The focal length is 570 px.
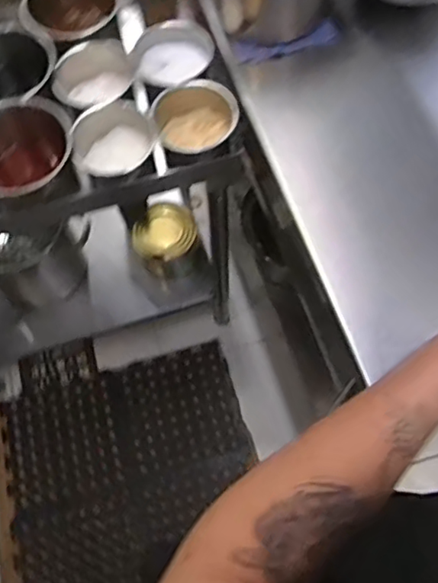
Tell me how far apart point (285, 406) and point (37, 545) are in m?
0.67

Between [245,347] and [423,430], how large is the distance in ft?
3.76

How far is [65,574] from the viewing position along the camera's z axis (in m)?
1.29

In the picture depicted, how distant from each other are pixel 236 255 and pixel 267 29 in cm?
79.2

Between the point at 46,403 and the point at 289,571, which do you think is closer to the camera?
the point at 289,571

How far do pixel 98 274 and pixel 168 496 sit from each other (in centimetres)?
54.7

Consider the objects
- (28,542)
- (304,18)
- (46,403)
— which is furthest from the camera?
(46,403)

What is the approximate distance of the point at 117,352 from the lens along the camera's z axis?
58.89 inches

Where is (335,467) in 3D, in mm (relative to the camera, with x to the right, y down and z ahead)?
(74, 111, 366)

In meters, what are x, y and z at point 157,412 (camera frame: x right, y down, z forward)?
(-0.152, 0.298, 1.411)

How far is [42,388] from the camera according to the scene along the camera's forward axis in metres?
1.48

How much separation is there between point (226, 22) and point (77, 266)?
2.372 feet

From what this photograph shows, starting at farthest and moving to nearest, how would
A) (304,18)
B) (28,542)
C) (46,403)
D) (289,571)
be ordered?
(46,403) > (28,542) > (304,18) > (289,571)

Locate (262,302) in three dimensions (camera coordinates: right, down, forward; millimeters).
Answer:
(116, 30, 1526)

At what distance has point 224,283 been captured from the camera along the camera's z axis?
126.4 centimetres

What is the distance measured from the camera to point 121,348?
1.50 meters

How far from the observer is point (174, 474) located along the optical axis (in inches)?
54.01

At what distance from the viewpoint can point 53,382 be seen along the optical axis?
1486mm

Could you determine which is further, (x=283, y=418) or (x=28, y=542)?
(x=283, y=418)

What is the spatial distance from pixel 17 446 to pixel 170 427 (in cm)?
38.4

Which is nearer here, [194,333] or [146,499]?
[146,499]

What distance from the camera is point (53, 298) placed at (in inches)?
53.46

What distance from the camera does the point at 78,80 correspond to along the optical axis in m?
0.83
